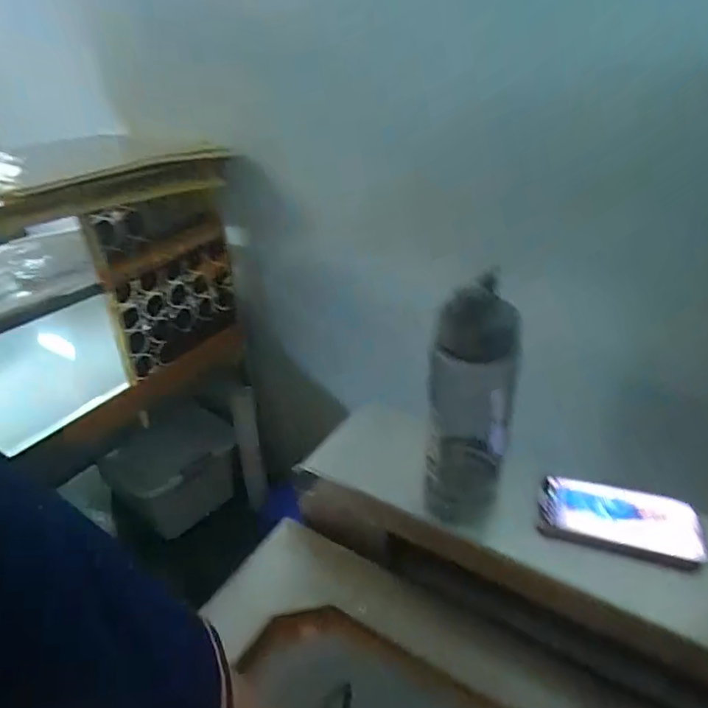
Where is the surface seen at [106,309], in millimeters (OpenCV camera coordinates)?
(-579, -103, 1227)

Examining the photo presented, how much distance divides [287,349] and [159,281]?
509 mm

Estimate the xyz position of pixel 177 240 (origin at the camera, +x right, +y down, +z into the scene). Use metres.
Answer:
(-0.459, -0.295, 1.363)

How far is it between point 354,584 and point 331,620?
4.7 cm

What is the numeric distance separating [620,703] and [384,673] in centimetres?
24.1

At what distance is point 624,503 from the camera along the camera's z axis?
58.4cm

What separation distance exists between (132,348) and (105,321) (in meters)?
0.167

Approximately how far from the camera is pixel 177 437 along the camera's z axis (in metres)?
1.723

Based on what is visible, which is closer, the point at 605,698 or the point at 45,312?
the point at 605,698

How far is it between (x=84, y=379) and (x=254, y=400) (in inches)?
23.82

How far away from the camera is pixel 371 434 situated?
72.4 cm

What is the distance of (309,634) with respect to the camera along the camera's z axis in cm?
58.9

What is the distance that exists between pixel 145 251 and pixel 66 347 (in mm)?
302

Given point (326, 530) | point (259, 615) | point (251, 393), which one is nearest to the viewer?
point (259, 615)

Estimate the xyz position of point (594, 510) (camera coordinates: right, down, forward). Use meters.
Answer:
(0.269, 0.175, 0.582)

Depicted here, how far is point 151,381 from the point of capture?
141.9 centimetres

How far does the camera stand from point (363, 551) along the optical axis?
2.121 feet

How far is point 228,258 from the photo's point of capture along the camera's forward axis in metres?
1.542

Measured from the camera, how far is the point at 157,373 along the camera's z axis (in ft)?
4.754

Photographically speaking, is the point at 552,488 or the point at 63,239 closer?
the point at 552,488

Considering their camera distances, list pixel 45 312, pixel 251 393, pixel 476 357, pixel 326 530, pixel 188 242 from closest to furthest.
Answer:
pixel 476 357, pixel 326 530, pixel 45 312, pixel 188 242, pixel 251 393

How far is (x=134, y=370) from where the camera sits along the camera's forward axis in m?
1.399

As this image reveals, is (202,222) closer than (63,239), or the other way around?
(63,239)
